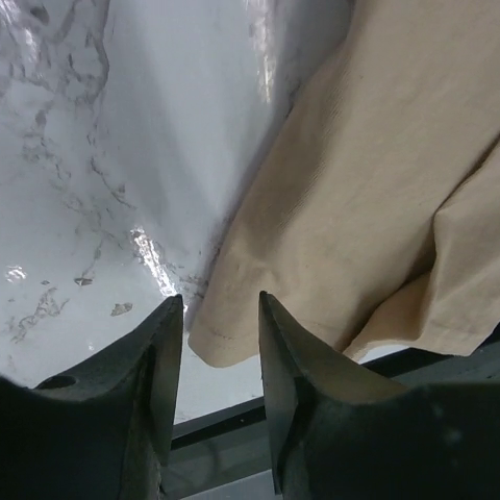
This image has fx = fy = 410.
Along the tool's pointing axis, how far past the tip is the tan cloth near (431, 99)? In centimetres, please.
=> 4.9 centimetres.
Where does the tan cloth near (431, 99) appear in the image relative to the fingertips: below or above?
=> Above.
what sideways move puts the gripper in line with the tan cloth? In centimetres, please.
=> 7.4 centimetres right.
